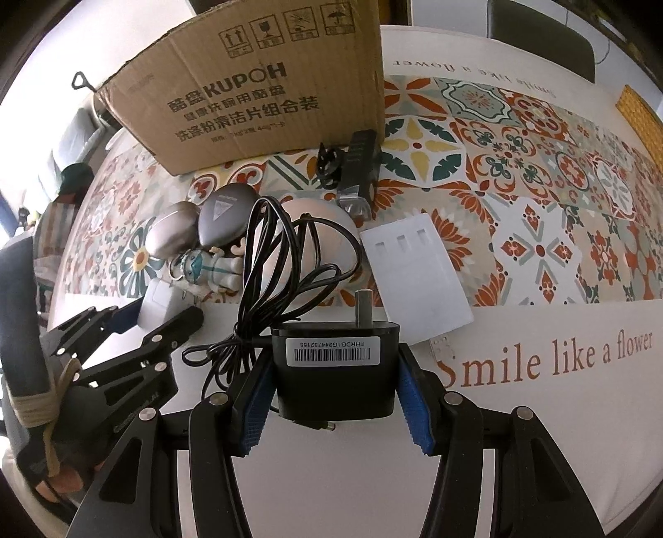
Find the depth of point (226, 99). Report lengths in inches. 5.4
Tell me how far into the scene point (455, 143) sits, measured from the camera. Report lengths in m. 0.187
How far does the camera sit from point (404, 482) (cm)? 12.1
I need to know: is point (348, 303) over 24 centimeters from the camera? No
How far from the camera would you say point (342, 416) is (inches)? 3.8
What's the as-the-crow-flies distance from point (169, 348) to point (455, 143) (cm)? 27.5
